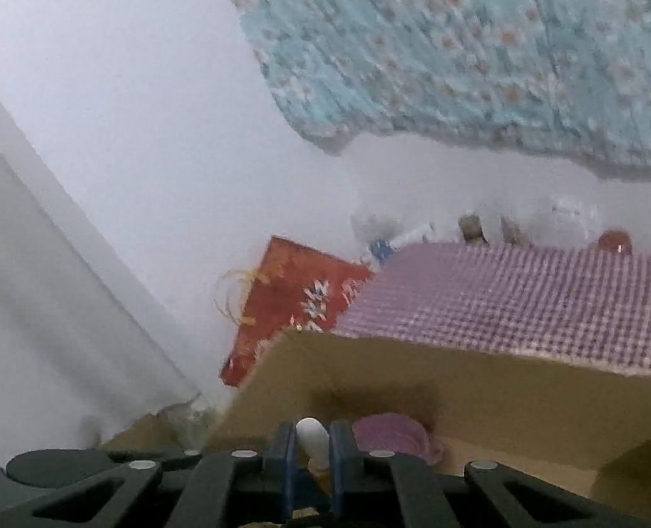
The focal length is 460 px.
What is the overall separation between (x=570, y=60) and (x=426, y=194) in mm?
495

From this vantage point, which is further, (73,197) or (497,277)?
(73,197)

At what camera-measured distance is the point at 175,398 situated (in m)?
1.203

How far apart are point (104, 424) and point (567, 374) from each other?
116.5cm

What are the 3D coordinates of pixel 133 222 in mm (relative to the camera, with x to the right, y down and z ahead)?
(-345, -80, 796)

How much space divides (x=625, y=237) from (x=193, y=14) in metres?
0.953

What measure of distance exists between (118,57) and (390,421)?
30.76 inches

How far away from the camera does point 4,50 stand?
59.2 centimetres

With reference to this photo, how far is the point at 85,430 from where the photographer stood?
1032 millimetres

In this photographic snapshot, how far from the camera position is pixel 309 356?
344 millimetres

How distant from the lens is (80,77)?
2.298 feet

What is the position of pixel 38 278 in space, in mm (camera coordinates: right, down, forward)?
(-657, 17, 932)

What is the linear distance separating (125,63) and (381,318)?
674 millimetres

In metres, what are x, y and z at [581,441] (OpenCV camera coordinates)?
(0.149, 0.098, 0.227)

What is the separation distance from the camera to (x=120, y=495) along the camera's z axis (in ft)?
0.222

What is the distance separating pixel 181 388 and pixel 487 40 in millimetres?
1107

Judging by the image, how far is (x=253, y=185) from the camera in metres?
0.978

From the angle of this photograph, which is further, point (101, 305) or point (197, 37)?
point (101, 305)

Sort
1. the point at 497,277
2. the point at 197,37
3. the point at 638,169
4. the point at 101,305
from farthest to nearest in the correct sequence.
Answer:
the point at 101,305 → the point at 197,37 → the point at 638,169 → the point at 497,277

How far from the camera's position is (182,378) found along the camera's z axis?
46.98 inches

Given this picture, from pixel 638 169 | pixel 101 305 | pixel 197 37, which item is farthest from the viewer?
pixel 101 305

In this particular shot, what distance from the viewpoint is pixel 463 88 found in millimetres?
795

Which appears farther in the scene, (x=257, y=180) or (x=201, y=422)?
(x=201, y=422)
